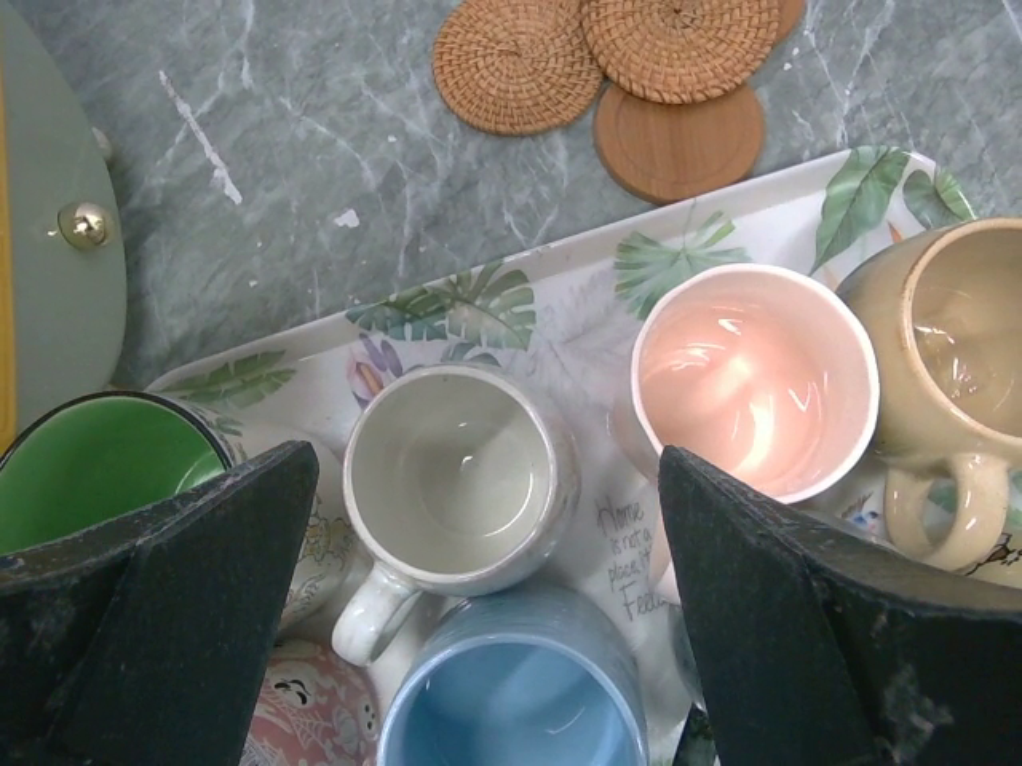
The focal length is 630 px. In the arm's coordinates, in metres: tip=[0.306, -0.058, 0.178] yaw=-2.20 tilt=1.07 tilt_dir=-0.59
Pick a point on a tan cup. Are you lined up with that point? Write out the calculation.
Tan cup: pixel (934, 302)
Where the gripper would land if lowered straight down: (533, 484)
Error right in the image ≈ 0.183 m
Error up in the image ≈ 0.085 m
Image right, in the arm's axes = (cos(yaw), sin(yaw)) = (cos(-2.20), sin(-2.20)) = (-0.589, -0.808)
Image up, in the arm's axes = (-sin(yaw), cos(yaw)) = (0.808, -0.589)
Move = error right × image right + error up × image up = 0.183 × (-0.589, -0.808) + 0.085 × (0.808, -0.589) = (-0.039, -0.198) m
Goal = tip + move = (0.306, -0.058) + (-0.039, -0.198) = (0.267, -0.256) m
Distance to move = √((-0.039)² + (-0.198)²) = 0.202 m
Lined up (within 0.02 m)? 0.202 ≥ 0.02, so no
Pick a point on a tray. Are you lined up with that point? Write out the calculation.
Tray: pixel (551, 311)
Where the gripper would land if lowered straight down: (533, 484)
Error right in the image ≈ 0.007 m
Error up in the image ≈ 0.091 m
Image right, in the arm's axes = (cos(yaw), sin(yaw)) = (cos(-2.20), sin(-2.20)) = (-0.589, -0.808)
Image up, in the arm's axes = (-sin(yaw), cos(yaw)) = (0.808, -0.589)
Move = error right × image right + error up × image up = 0.007 × (-0.589, -0.808) + 0.091 × (0.808, -0.589) = (0.069, -0.059) m
Goal = tip + move = (0.306, -0.058) + (0.069, -0.059) = (0.375, -0.117) m
Distance to move = √(0.069² + (-0.059)²) = 0.091 m
Lined up (within 0.02 m)? 0.091 ≥ 0.02, so no
